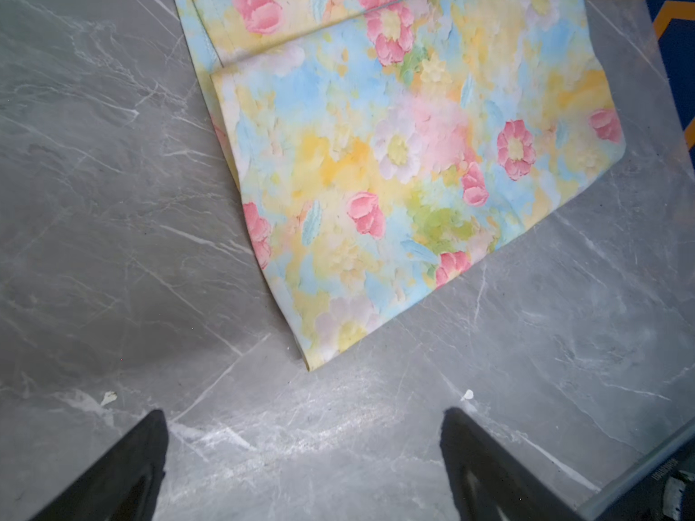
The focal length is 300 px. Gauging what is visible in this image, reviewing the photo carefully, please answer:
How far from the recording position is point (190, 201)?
17.6cm

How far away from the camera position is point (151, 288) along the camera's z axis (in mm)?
161

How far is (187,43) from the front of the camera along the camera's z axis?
7.25 inches

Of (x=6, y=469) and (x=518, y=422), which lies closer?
(x=6, y=469)

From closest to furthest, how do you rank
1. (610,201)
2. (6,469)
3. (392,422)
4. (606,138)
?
(6,469)
(392,422)
(606,138)
(610,201)

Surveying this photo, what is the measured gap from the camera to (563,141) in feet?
1.041

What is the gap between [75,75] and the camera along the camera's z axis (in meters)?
0.153

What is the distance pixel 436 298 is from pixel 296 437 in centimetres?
14.3

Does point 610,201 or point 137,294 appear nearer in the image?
point 137,294

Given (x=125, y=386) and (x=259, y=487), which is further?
(x=259, y=487)

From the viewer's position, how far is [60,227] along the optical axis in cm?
14.4

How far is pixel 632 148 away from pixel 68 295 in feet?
1.902

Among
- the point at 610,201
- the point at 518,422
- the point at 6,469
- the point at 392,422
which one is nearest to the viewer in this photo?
the point at 6,469

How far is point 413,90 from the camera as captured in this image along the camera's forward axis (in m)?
0.243

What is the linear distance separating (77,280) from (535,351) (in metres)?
0.352

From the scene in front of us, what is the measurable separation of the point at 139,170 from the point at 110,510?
0.529ft

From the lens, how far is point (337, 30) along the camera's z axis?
20.6 centimetres

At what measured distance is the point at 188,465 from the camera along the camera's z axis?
0.162m

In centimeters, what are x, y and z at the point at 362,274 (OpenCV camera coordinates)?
(0.9, 0.9, 21.7)

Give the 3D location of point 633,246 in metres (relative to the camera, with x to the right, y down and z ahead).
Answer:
(0.320, -0.016, 0.390)

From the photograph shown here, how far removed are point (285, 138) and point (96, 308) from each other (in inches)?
5.61

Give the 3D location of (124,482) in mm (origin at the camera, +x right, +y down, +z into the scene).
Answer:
(-52, 48, 65)

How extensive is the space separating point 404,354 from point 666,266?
1.256 feet
